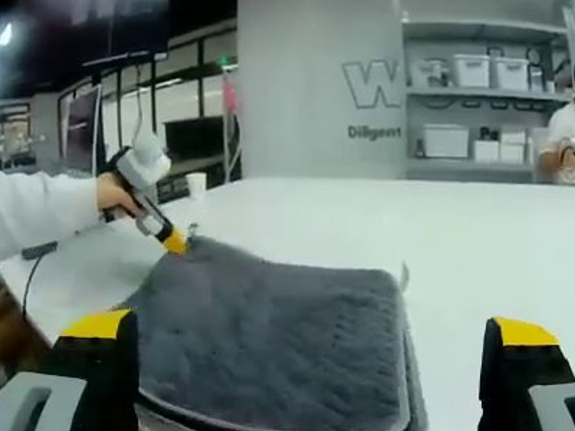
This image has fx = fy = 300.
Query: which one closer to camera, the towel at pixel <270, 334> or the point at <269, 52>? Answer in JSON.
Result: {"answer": "towel at pixel <270, 334>"}
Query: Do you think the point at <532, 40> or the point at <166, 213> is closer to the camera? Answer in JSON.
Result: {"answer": "point at <166, 213>"}
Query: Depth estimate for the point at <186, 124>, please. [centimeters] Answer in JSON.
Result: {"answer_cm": 388}
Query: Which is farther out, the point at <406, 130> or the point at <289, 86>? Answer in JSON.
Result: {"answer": "point at <289, 86>"}
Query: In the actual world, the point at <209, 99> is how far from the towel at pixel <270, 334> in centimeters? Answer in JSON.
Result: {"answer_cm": 415}
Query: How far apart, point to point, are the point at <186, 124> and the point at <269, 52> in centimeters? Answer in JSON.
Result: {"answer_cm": 157}
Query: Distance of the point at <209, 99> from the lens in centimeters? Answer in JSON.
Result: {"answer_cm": 393}
